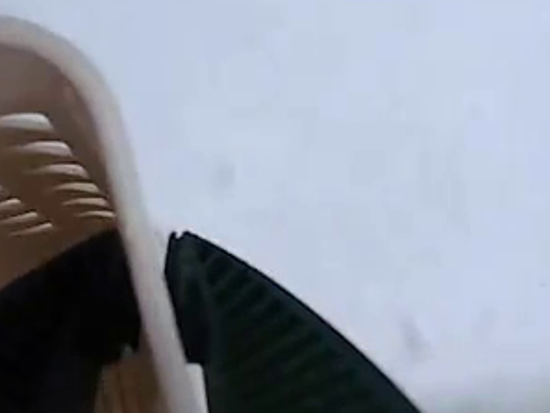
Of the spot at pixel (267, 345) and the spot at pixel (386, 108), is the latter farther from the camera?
Yes.
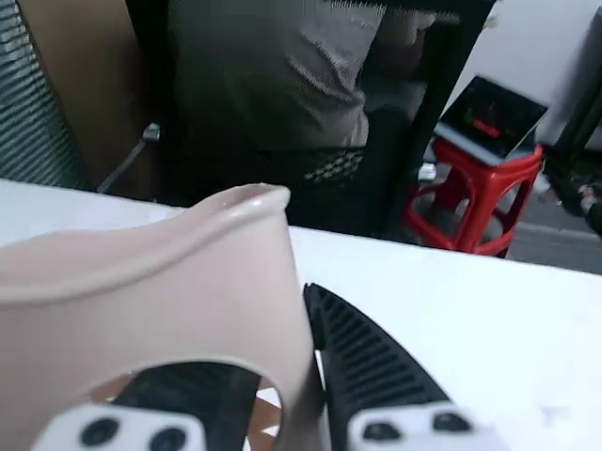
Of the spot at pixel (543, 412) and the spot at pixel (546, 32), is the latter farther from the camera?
Yes.
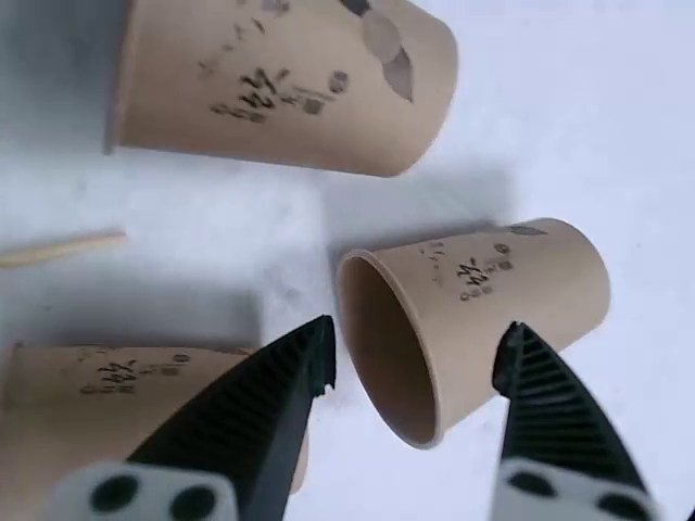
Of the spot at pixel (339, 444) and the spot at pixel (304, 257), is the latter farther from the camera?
No.
